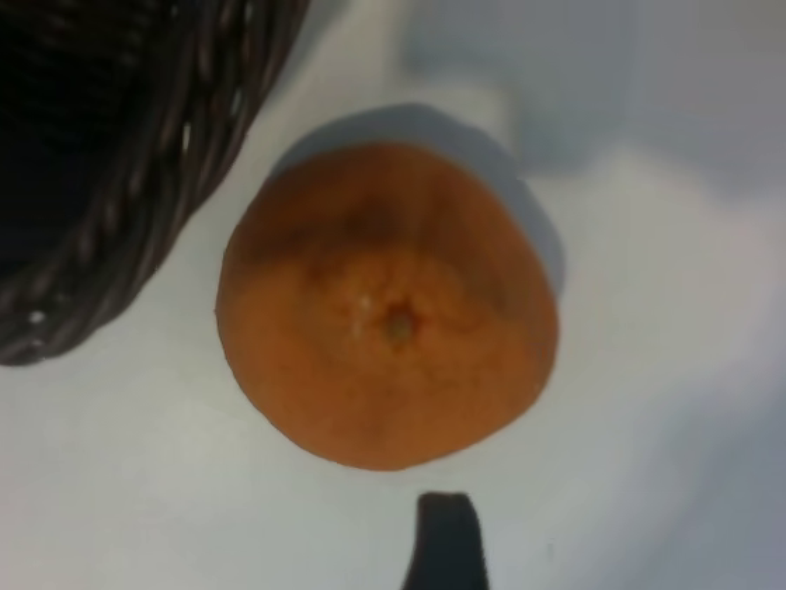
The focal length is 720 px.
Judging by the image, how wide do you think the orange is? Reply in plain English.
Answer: Side to side, the width of the orange is about 9.3 centimetres.
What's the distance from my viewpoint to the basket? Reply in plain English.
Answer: The estimated depth of the basket from the camera is 22.2 centimetres.
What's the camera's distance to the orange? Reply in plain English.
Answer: The distance from the camera to the orange is 17.5 centimetres.
